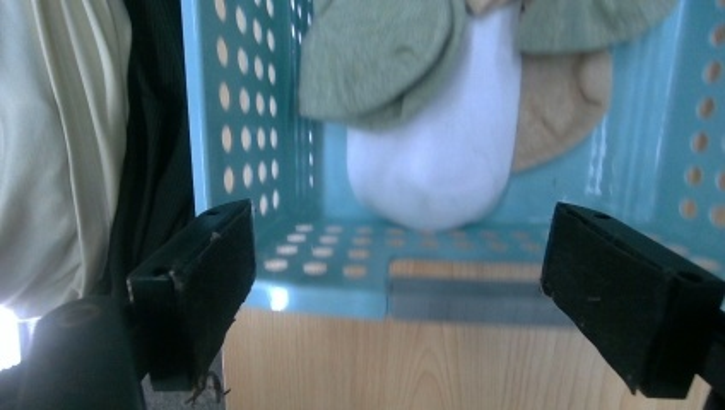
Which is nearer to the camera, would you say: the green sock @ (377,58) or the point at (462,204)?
The green sock @ (377,58) is nearer the lens.
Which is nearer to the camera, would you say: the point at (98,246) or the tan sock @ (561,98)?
The tan sock @ (561,98) is nearer the lens.
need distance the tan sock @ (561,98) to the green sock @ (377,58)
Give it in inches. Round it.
Roughly 4 in in a straight line.
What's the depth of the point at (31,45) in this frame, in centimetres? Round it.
Around 18 cm.
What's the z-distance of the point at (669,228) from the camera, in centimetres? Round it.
Estimated at 18 cm.
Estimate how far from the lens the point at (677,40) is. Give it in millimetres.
172 mm or so.
